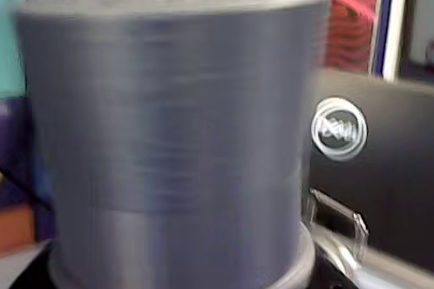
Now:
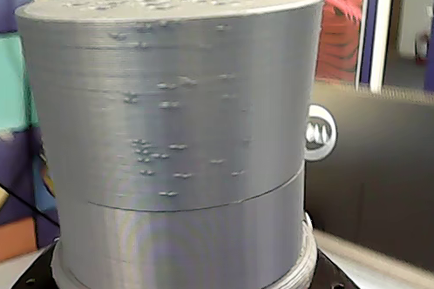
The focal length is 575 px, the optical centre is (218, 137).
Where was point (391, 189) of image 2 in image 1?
[425, 191]
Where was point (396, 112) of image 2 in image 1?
[433, 107]
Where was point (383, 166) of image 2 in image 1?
[416, 166]
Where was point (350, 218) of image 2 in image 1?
[378, 222]
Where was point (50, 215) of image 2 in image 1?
[50, 204]
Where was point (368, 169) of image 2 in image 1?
[399, 169]
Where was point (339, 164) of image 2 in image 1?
[367, 163]
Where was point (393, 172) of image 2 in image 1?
[428, 173]
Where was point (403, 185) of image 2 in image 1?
out of view
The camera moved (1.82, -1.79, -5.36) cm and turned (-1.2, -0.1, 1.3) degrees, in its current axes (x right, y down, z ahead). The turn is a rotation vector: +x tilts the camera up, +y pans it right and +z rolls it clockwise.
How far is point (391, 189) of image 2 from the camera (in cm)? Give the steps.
Match in image 1: (425, 191)
Lens distortion: too large to triangulate
Depth ≈ 57.8 cm
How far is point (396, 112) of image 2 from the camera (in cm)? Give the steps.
Match in image 1: (433, 107)
Lens distortion: too large to triangulate
Depth ≈ 56.5 cm
